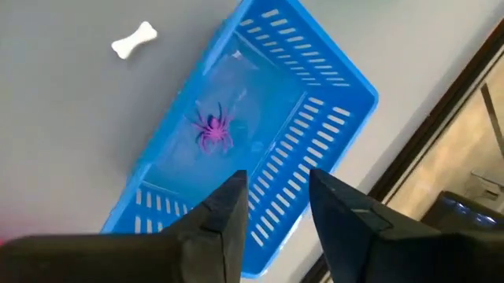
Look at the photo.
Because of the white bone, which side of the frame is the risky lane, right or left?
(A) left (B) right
A
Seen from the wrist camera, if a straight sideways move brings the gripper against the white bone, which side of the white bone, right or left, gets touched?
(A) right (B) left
A
